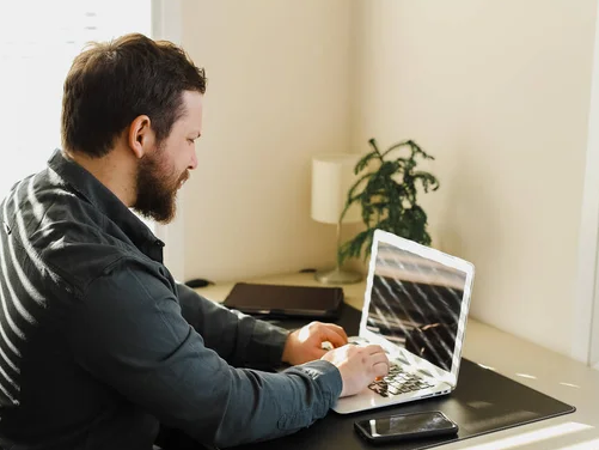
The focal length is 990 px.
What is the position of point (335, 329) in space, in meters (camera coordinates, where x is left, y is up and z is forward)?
(-0.07, -0.21, 2.00)

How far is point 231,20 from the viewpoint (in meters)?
2.56

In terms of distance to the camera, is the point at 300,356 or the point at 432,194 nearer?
the point at 300,356

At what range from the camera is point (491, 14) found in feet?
7.29

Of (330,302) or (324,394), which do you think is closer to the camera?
(324,394)

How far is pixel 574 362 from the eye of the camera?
6.85 feet

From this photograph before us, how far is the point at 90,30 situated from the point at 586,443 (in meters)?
1.51

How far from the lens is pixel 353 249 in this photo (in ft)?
7.92

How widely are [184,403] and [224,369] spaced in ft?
0.31

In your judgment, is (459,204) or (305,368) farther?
(459,204)

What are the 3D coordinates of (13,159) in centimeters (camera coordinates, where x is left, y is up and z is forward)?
(69, 16, 240)

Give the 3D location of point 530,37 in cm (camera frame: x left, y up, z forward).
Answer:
(-49, 40, 212)

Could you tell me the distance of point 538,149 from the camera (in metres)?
2.13

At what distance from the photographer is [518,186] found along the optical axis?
86.3 inches

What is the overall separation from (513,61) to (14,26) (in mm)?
1154

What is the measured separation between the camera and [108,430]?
1588 mm

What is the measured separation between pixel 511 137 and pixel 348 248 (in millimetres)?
491

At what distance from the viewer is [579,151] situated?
203cm

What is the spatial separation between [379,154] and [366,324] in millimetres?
528

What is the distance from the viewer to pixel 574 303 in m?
2.08

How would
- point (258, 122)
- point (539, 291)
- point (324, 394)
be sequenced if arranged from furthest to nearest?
1. point (258, 122)
2. point (539, 291)
3. point (324, 394)

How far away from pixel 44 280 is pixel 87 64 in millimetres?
371

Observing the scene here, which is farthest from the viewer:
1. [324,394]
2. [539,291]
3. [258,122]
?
[258,122]
